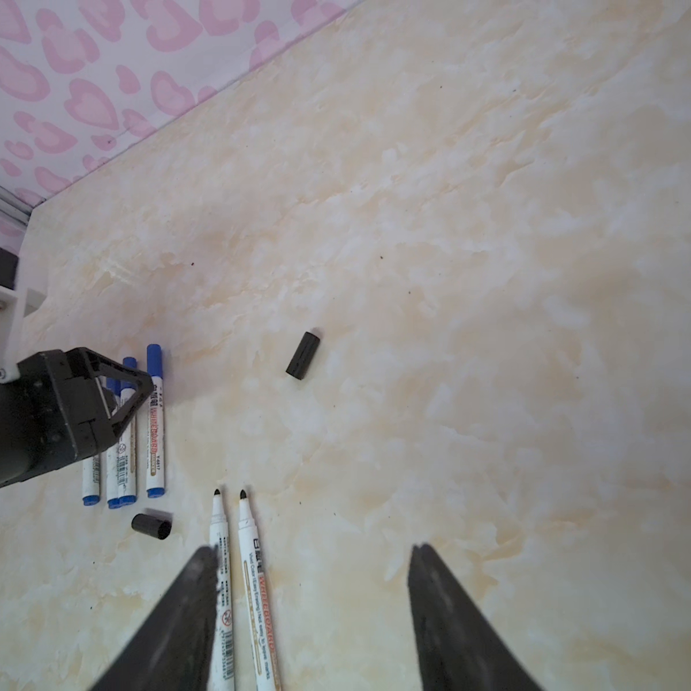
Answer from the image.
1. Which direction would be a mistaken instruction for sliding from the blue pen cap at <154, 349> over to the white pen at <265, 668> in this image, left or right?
left
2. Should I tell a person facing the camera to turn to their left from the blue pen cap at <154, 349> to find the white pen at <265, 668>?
yes
